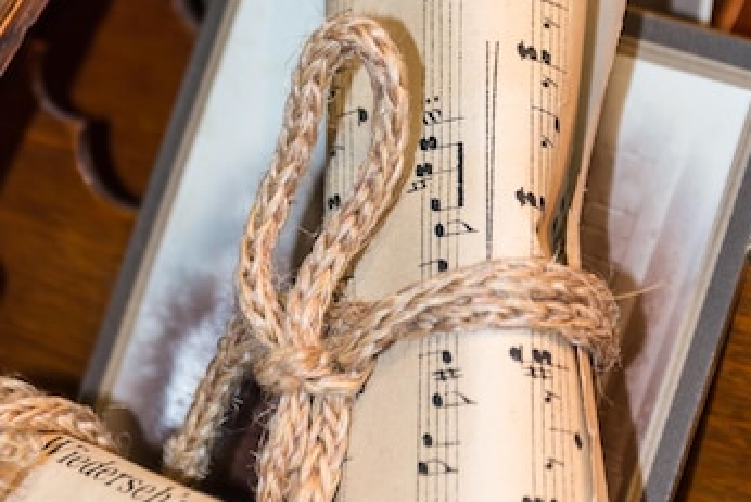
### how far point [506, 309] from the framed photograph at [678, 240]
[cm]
8.9 centimeters.

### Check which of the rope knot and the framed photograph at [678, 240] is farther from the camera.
The framed photograph.

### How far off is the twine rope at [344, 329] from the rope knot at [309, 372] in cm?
1.7 centimeters.

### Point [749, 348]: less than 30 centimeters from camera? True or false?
False.

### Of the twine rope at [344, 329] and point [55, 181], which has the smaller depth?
The twine rope at [344, 329].

